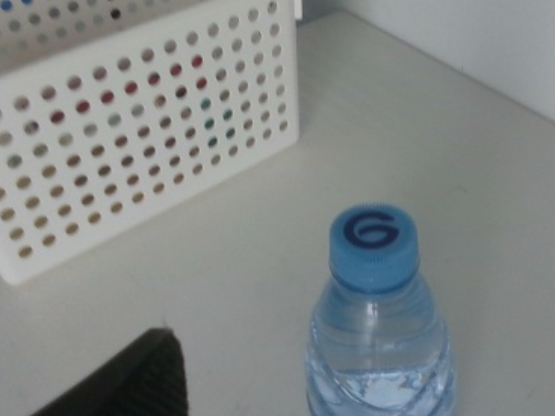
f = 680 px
### How far off is the bottle @ column 378, row 336 from the hand's fingertips?
11.9 cm

